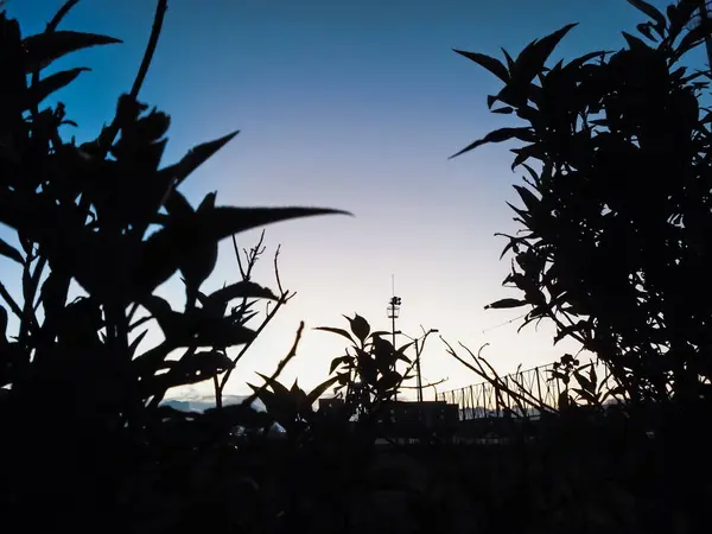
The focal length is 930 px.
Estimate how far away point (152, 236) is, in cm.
62.6
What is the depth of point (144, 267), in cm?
62.3
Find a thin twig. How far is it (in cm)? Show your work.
Location: (254, 337)
Endpoints: (220, 389), (287, 292)
Span in pixels = sqrt((287 - 220)^2 + (389 - 292)^2) = 118 px
Physical span: about 10.0 cm
Depth = focal length * physical span / span in pixels = 930 * 10.0 / 118 = 78.8 cm
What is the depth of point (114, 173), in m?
0.64
